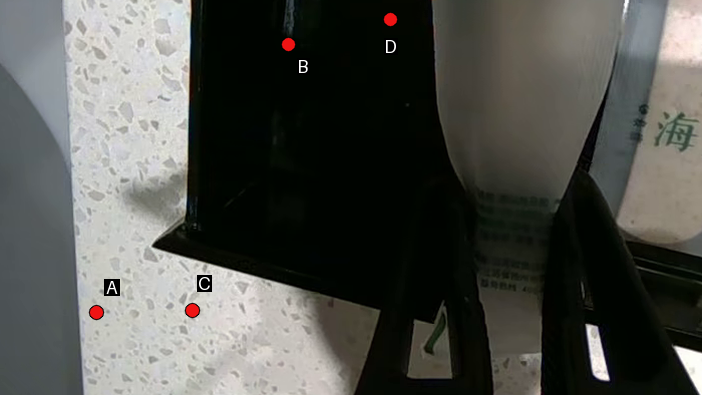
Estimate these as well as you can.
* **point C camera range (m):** 0.228
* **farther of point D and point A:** point A
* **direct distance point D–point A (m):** 0.153
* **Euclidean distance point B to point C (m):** 0.107
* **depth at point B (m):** 0.162
